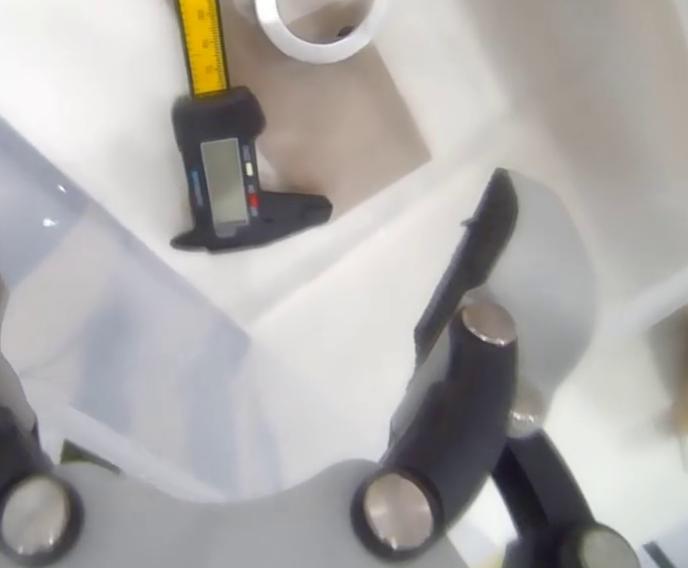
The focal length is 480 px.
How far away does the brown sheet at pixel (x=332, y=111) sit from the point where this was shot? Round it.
8 inches
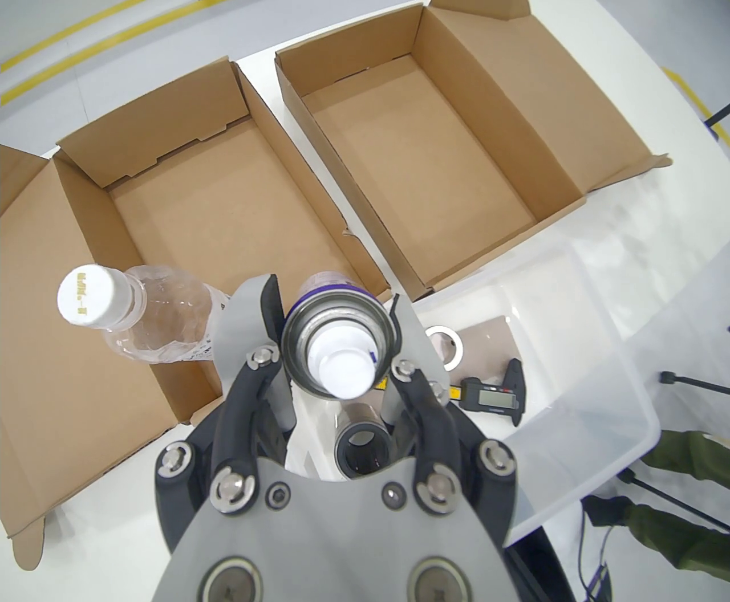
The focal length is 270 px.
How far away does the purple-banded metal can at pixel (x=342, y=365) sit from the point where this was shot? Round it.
3 inches
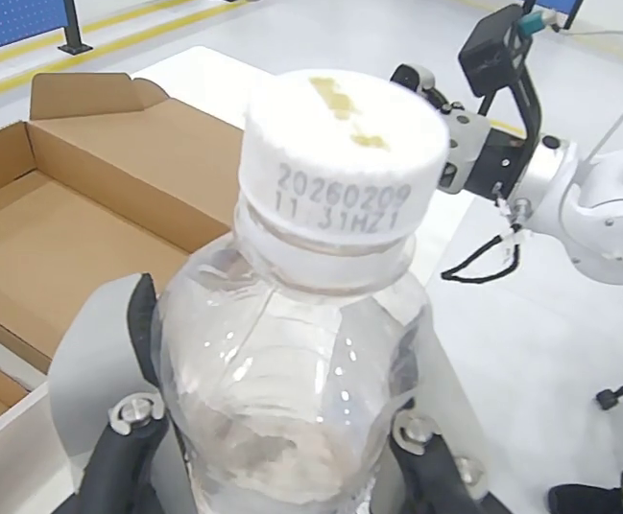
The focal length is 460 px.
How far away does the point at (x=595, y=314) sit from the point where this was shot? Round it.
67 inches
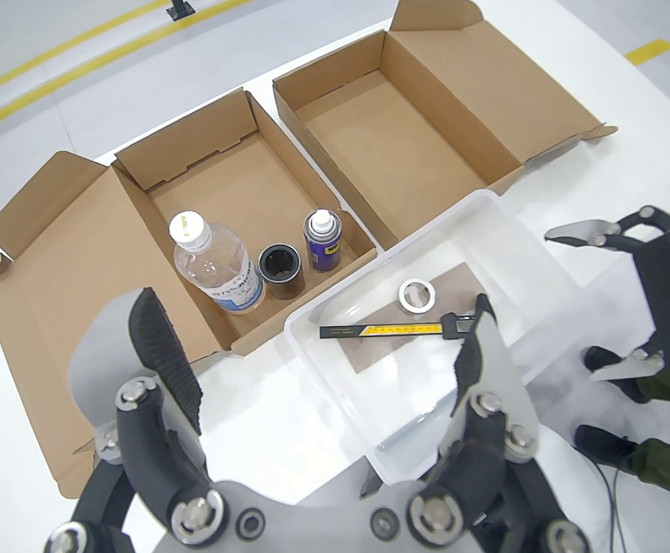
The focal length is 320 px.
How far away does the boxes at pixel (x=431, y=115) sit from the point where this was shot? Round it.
21 inches
